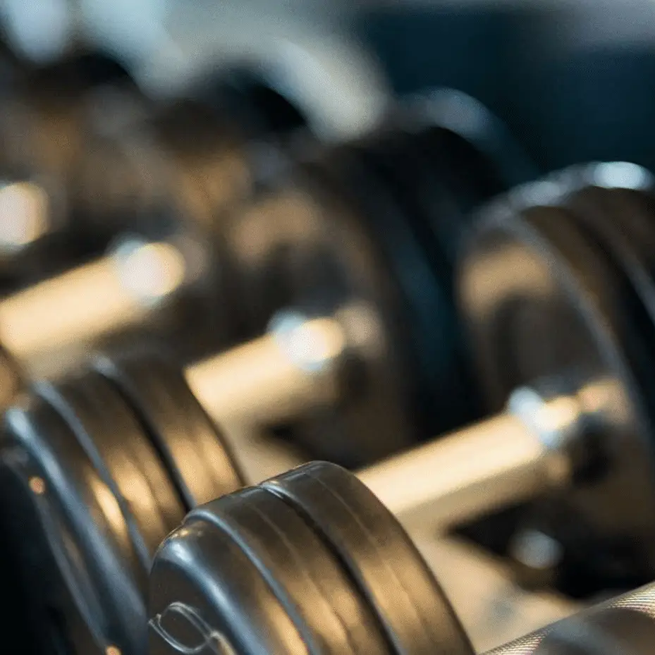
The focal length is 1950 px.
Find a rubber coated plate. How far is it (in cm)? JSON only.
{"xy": [591, 353], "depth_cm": 82.3}
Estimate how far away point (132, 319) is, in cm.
103.9
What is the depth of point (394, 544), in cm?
66.2
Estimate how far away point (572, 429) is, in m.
0.831
